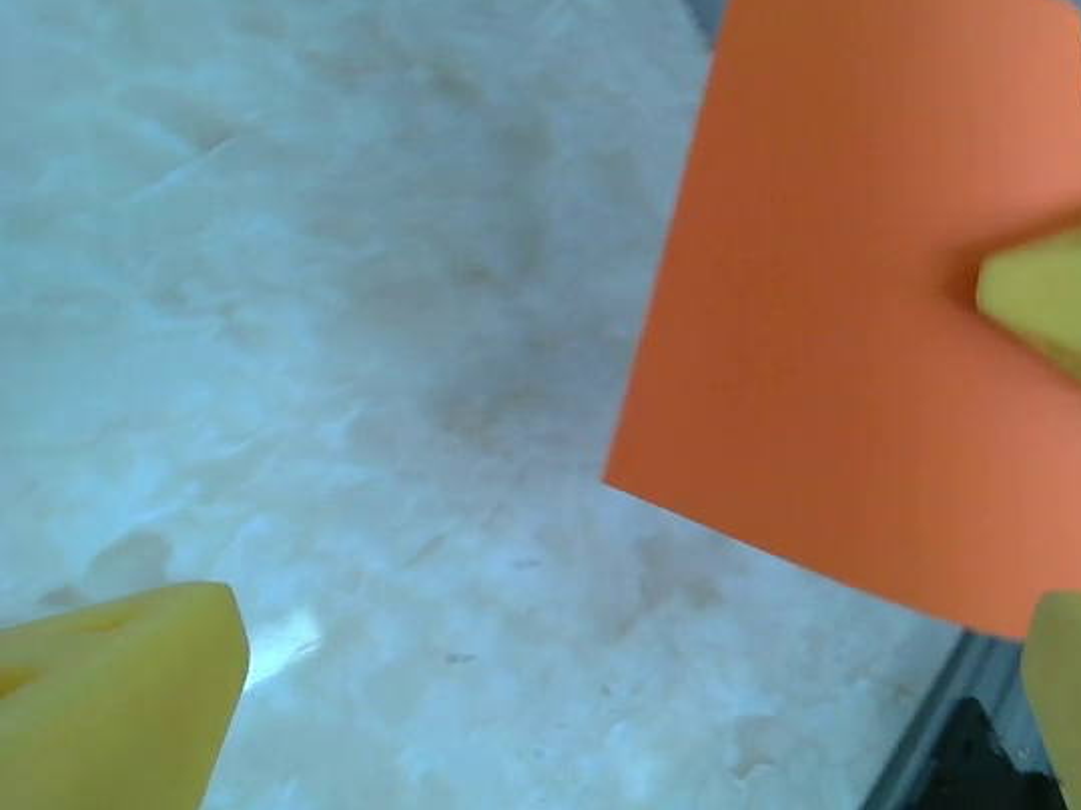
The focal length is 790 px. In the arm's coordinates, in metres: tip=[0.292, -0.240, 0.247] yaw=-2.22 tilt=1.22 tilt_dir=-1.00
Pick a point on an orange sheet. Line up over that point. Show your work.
Orange sheet: pixel (827, 410)
Where the gripper would land: (93, 780)
Gap right in the picture ≈ 0.094 m
Gap up in the picture ≈ 0.079 m
Picture right, in the arm's axes = (cos(yaw), sin(yaw)) = (cos(-2.22), sin(-2.22)) = (-0.605, -0.797)
Picture up, in the arm's axes = (-sin(yaw), cos(yaw)) = (0.797, -0.605)
Move = gap right × picture right + gap up × picture up = 0.094 × (-0.605, -0.797) + 0.079 × (0.797, -0.605) = (0.006, -0.123) m
Target = tip + move = (0.292, -0.240) + (0.006, -0.123) = (0.298, -0.363) m
Length of the move = √(0.006² + (-0.123)²) = 0.123 m
Lined up to begin with (within 0.02 m)? 0.123 ≥ 0.02, so no
